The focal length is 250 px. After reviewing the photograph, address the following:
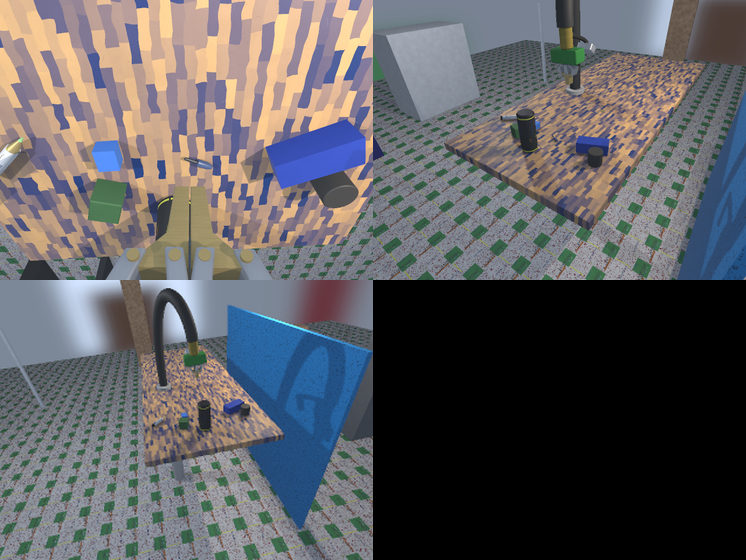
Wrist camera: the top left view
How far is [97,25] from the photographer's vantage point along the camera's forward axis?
0.222m

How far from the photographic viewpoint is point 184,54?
24.0cm

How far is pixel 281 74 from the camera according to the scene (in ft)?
0.839

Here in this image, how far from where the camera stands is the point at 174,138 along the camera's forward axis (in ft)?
0.987

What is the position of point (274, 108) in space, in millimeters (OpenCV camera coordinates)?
(99, -36, 280)

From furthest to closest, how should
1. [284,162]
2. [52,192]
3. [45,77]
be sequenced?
[52,192] > [284,162] > [45,77]

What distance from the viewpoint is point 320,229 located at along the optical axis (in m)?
0.429

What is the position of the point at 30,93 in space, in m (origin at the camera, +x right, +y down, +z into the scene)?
(-0.164, -0.048, 0.259)

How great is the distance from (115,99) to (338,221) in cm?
40.7

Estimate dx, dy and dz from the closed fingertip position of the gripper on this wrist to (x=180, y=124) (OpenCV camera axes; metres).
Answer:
(-0.009, -0.049, 0.163)

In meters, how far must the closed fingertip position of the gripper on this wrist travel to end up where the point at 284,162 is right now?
0.193

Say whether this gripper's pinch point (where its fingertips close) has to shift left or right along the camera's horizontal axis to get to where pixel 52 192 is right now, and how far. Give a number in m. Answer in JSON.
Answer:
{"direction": "left", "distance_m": 0.191}

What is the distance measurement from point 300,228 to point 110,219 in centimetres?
31.6

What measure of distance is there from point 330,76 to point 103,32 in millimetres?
230

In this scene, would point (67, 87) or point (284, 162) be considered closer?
point (67, 87)

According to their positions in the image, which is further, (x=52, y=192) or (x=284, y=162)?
(x=52, y=192)

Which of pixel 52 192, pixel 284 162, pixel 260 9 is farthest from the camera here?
pixel 52 192

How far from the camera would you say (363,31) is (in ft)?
0.766

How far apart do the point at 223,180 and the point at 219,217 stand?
0.086 metres

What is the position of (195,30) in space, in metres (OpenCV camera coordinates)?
(0.009, -0.101, 0.228)

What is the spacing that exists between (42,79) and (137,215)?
23.6cm

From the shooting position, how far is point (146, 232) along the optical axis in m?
0.414

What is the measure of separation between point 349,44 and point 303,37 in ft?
0.157

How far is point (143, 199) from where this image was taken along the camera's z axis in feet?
1.196

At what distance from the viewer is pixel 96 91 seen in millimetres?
260
